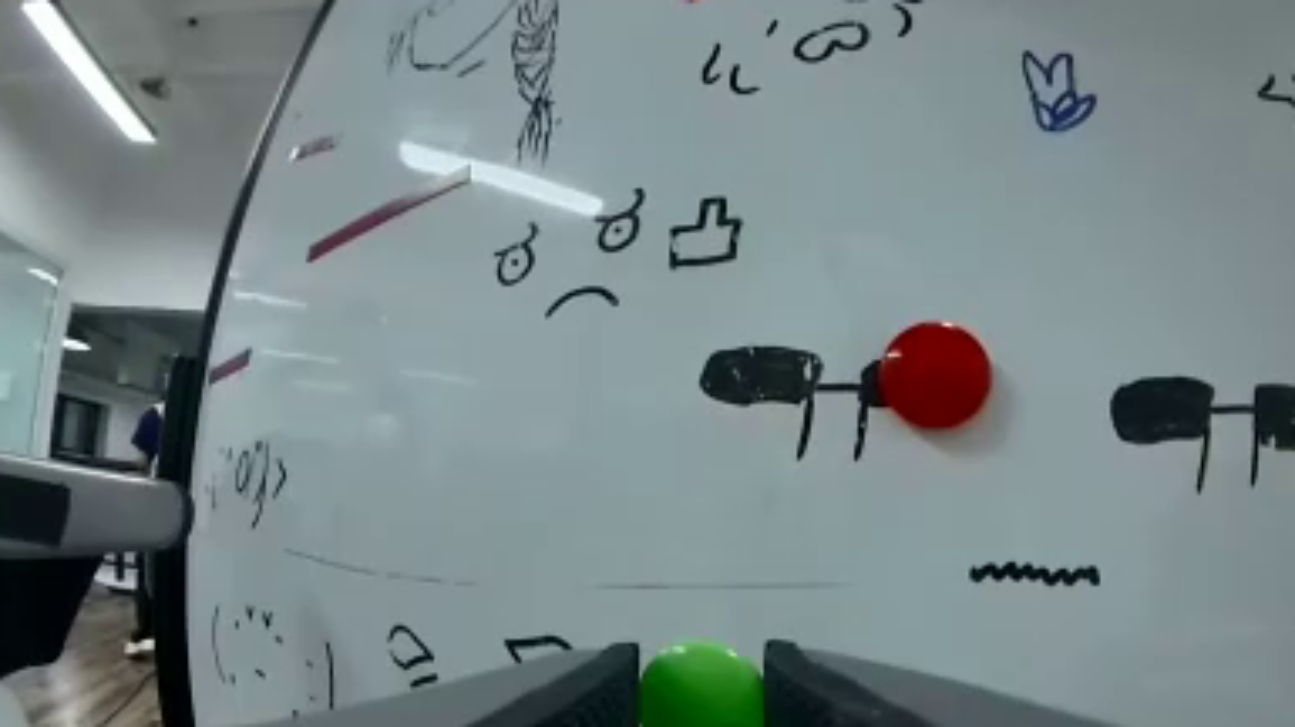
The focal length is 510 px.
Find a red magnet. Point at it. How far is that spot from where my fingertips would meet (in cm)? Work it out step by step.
Where the fingertips would meet: pixel (677, 629), depth ≈ 10.7 cm
Red magnet: pixel (936, 375), depth ≈ 12.7 cm
Forward = object depth − fingertip depth = 12.7 − 10.7 = 2.0 cm
Right of the fingertips ≈ 6.7 cm
Down from the fingertips ≈ -5.7 cm
Straight-line distance = √(forward² + right² + down²) = √(2.0² + 6.7² + (-5.7)²) = 9.0 cm
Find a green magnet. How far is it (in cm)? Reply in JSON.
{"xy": [704, 705], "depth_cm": 10.1}
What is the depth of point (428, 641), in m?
0.170
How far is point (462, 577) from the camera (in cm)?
17.0
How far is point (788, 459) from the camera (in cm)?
14.4
